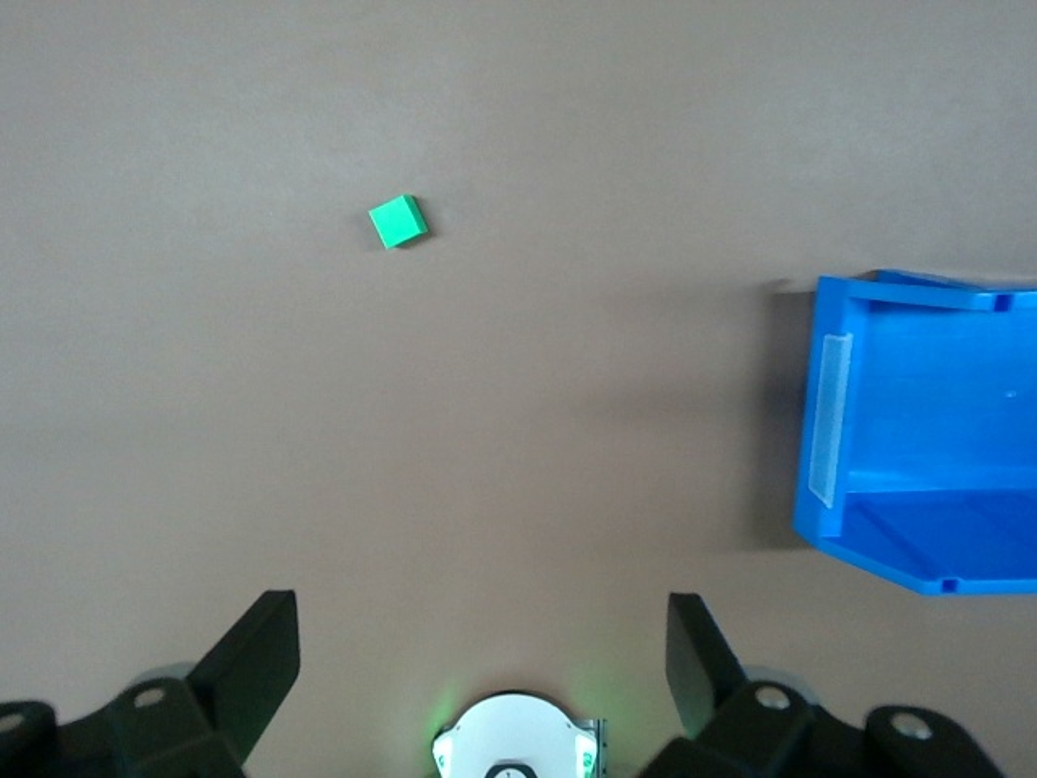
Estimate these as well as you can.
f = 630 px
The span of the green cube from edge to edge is 0.042 metres.
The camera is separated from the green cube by 0.529 metres.
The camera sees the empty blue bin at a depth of 0.601 metres.
